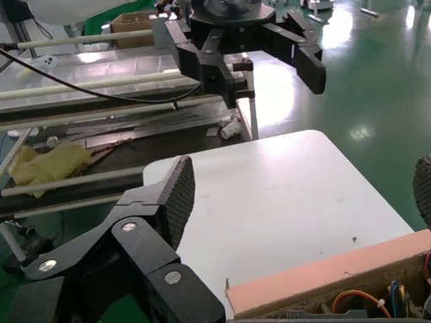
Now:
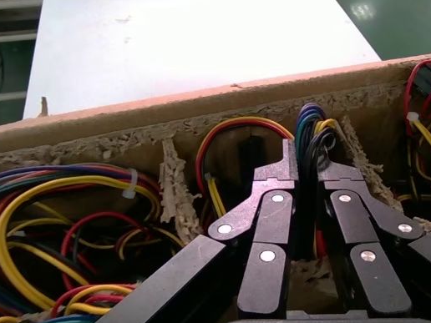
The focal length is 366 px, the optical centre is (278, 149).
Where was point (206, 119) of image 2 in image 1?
[338, 291]
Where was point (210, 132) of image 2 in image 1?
[337, 298]
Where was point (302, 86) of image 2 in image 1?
[377, 270]
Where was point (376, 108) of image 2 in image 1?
[411, 276]
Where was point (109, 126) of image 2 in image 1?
[299, 299]
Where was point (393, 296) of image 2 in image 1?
on the gripper
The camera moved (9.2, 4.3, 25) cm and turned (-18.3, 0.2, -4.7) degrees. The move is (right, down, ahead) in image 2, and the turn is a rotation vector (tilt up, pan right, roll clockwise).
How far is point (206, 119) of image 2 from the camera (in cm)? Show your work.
In image 1: (338, 291)
Lens distortion: small
With the camera's turn undone = (338, 291) rotated by (18.3, -0.2, 4.7) degrees = (326, 172)
Disparity in x = 326 - 206 = 120 px
Pixels from centre = 326 - 278 = 48 px
Depth = (focal length × move right - pixels from centre × move ahead) / disparity = (366 × 9.2 - 48 × 25) / 120 = (3367.2 - 1200) / 120 = 2167.2 / 120 = 18.1 cm
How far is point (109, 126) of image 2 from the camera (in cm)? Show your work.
In image 1: (299, 299)
Lens distortion: small
With the camera's turn undone = (299, 299) rotated by (18.3, -0.2, 4.7) degrees = (289, 176)
Disparity in x = 289 - 109 = 180 px
Pixels from centre = 289 - 278 = 11 px
Depth = (focal length × move right - pixels from centre × move ahead) / disparity = (366 × 9.2 - 11 × 25) / 180 = (3367.2 - 275) / 180 = 3092.2 / 180 = 17.2 cm
